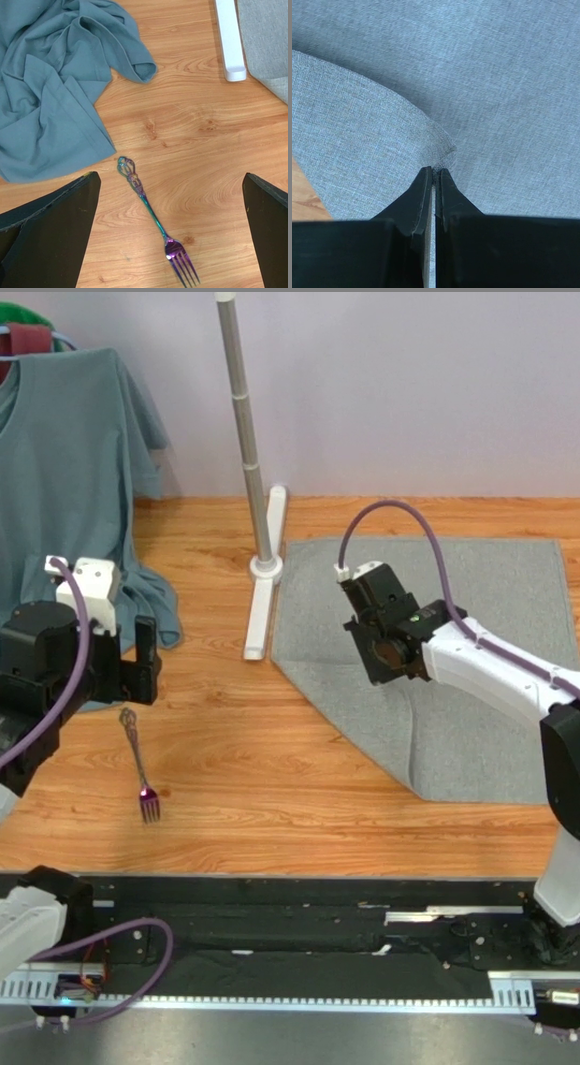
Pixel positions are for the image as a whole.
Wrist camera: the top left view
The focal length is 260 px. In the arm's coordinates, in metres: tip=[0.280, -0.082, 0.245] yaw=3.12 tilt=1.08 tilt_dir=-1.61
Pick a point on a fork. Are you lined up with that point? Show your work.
Fork: pixel (174, 249)
Spot straight below the gripper: (168, 193)
Offset right in the picture ≈ 0.009 m
Offset up in the picture ≈ -0.078 m
Picture right, in the arm's axes = (cos(yaw), sin(yaw)) = (cos(3.12), sin(3.12)) = (-1.000, 0.022)
Picture up, in the arm's axes = (-sin(yaw), cos(yaw)) = (-0.022, -1.000)
Move = offset right × picture right + offset up × picture up = 0.009 × (-1.000, 0.022) + (-0.078) × (-0.022, -1.000) = (-0.007, 0.078) m
Goal = tip + move = (0.280, -0.082) + (-0.007, 0.078) = (0.273, -0.004) m
Length of the move = √((-0.007)² + 0.078²) = 0.078 m
Lined up (within 0.02 m)? 0.078 ≥ 0.02, so no
